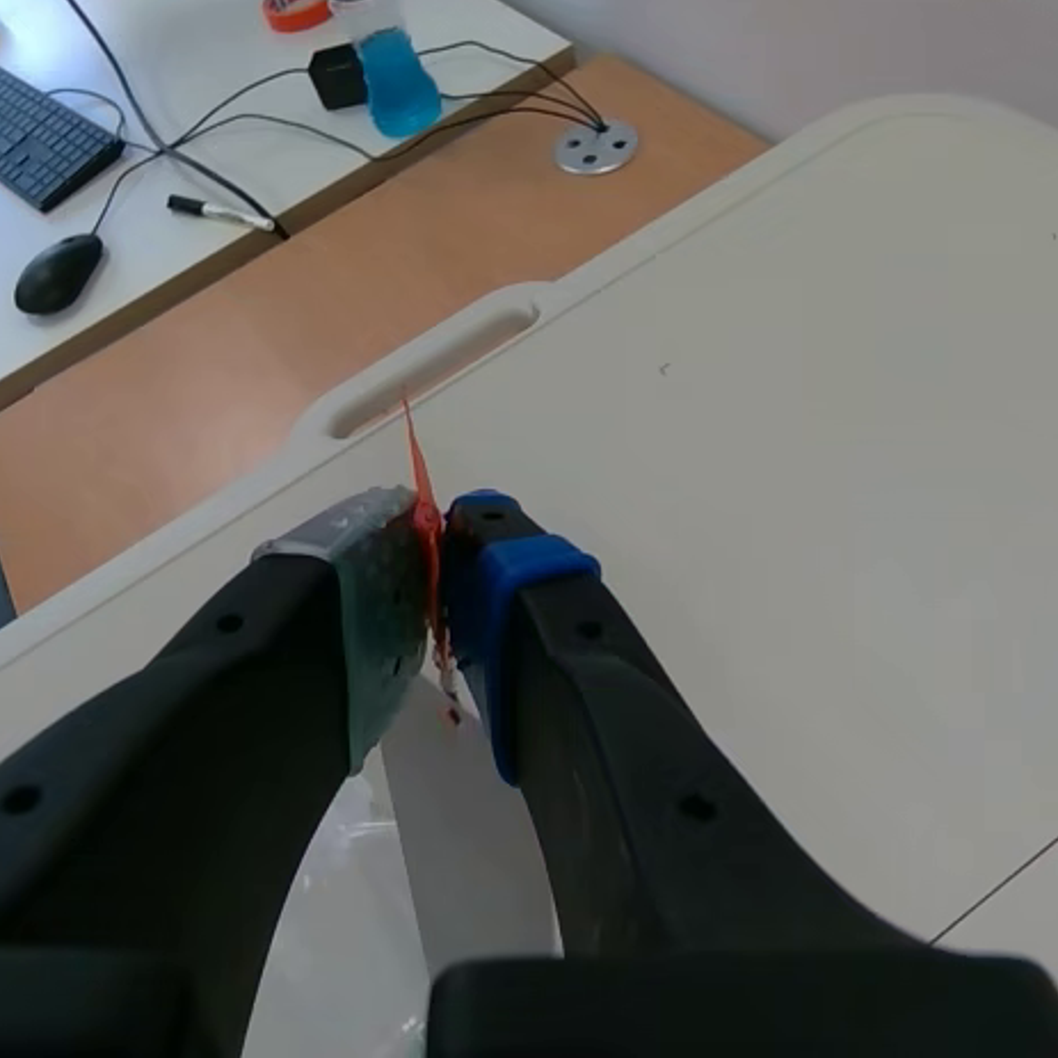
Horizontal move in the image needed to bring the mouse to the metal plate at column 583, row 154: right.
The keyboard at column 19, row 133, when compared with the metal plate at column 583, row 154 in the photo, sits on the left.
